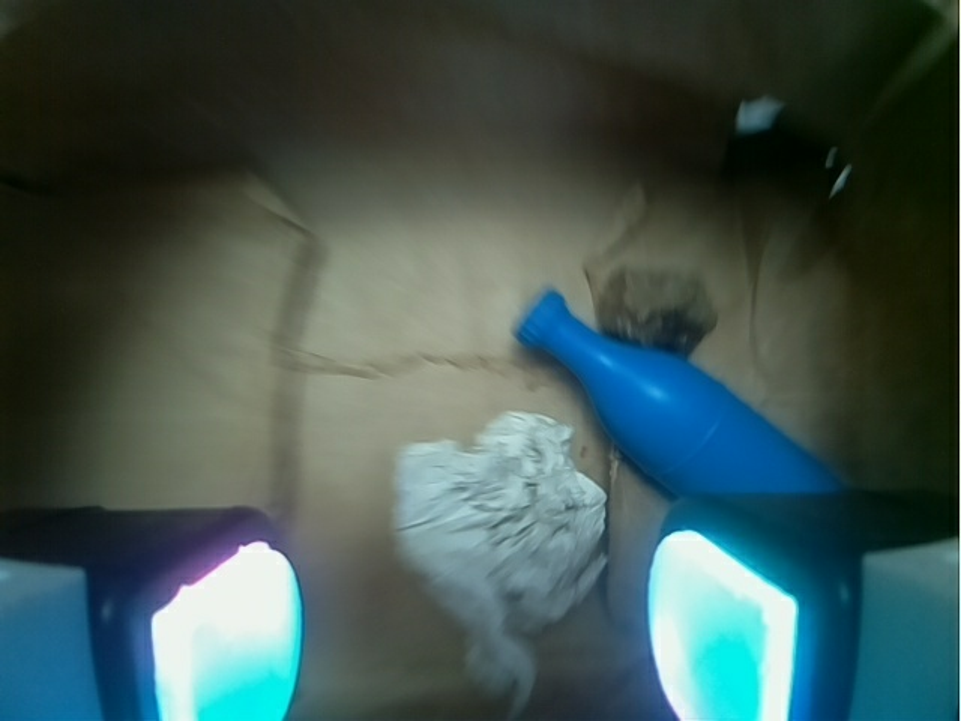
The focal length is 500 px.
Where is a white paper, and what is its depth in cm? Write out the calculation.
Location: (499, 521)
Edge pixels: (434, 594), (604, 505)
Apparent size = sqrt((604 - 434)^2 + (594 - 505)^2) = 192 px
Actual size ≈ 6.0 cm
Depth = focal length * actual size / apparent size = 500 * 6.0 / 192 = 15.6 cm
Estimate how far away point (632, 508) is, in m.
0.153
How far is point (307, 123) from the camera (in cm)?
15.2
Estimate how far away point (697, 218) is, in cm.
16.4
